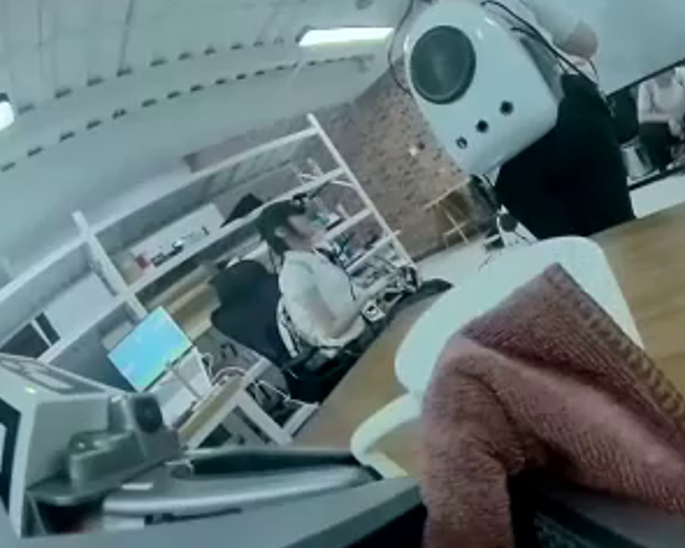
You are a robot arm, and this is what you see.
Input: What's the camera depth reading for the surface at 421,33? Give it in feet.
Output: 2.5 feet
Input: What's the camera depth reading for the surface at 186,63? Give it in feet.
Output: 9.7 feet
Input: What's the camera depth reading for the surface at 416,309? Give it in feet.
Output: 1.7 feet
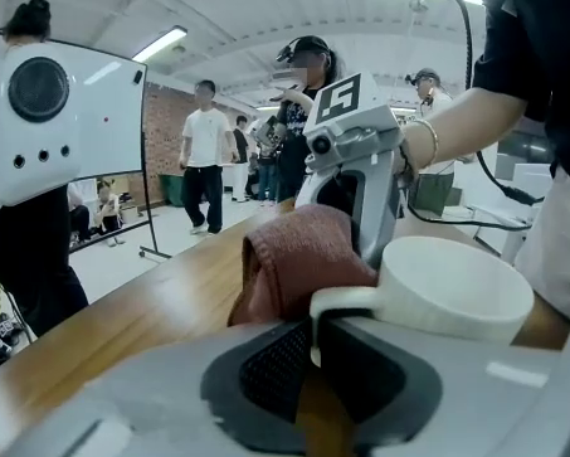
Input: What's the camera depth reading for the surface at 296,265? Give it in feet.
Output: 0.3 feet
Input: What's the camera depth reading for the surface at 224,276? Give it in feet.
Output: 0.9 feet
Input: What's the camera depth reading for the surface at 345,165? Give it in feet.
Output: 0.5 feet
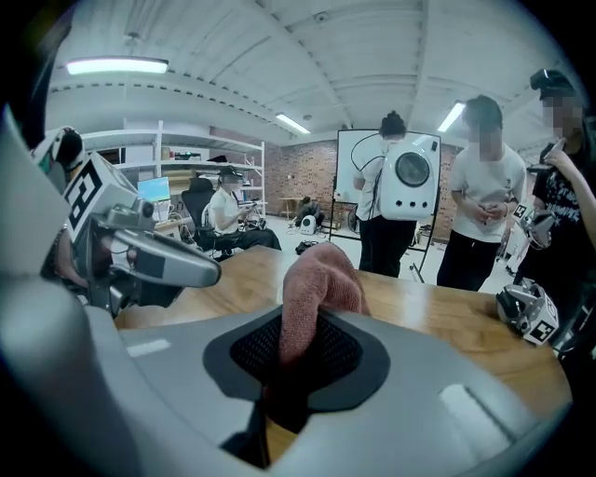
Input: What's the camera depth reading for the surface at 250,132? Give it in feet.
Output: 10.7 feet
Input: What's the camera depth reading for the surface at 268,109? Give it in feet.
Output: 8.8 feet
Input: What's the camera depth reading for the surface at 272,194? Give it in feet.
Output: 16.5 feet
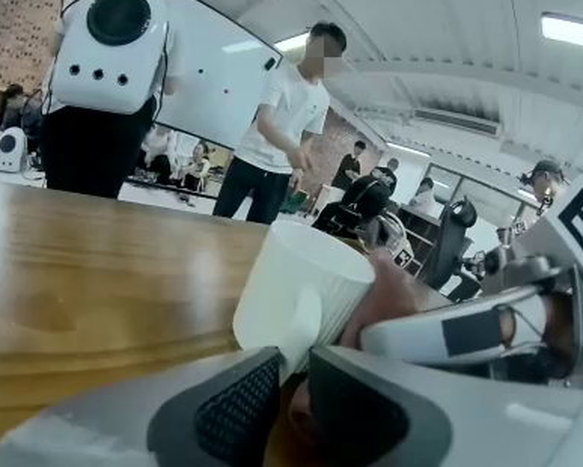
Input: What's the camera depth reading for the surface at 211,326? Give it in feet.
Output: 0.6 feet
Input: What's the camera depth reading for the surface at 167,300? Give it in feet.
Output: 0.6 feet
Input: What's the camera depth reading for the surface at 369,68? Give it in feet.
Output: 9.6 feet
